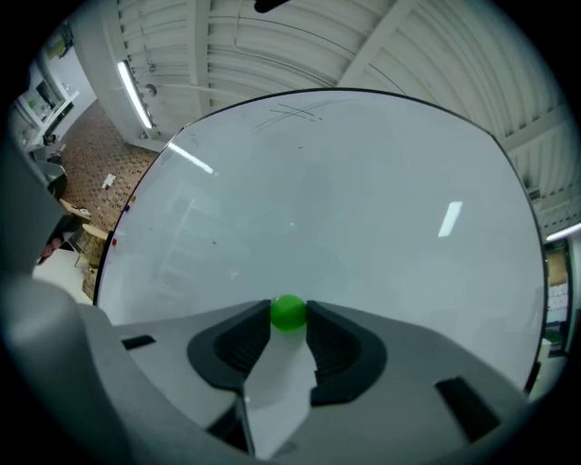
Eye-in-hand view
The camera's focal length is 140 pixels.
What is the true 3D distance from the surface at <190, 241> to the surface at <229, 113>? Round it.
0.43 m
Report the depth value at the surface at <398, 165>. Round it.
That's 0.13 m.
Which is closer to where the photo was taken from, the surface at <292, 269> or the surface at <229, 113>?
Looks like the surface at <292, 269>.
Find the distance between the surface at <260, 210> and the camera. Round it.
Somewhere near 0.15 m.
